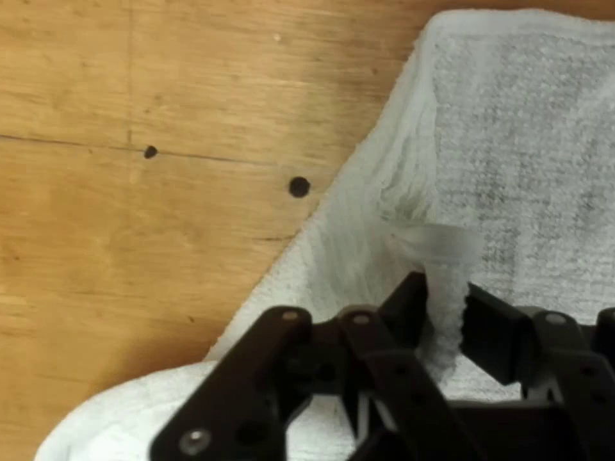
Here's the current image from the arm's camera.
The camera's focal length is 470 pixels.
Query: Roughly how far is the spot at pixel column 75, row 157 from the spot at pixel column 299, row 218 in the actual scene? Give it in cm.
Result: 10.8 centimeters
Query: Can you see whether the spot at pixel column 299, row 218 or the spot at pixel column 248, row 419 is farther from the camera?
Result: the spot at pixel column 299, row 218
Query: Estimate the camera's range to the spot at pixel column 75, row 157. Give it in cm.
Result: 22.8 centimeters
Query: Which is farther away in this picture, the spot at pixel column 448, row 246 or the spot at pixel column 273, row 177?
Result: the spot at pixel column 273, row 177
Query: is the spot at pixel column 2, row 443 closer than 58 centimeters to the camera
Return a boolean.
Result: true
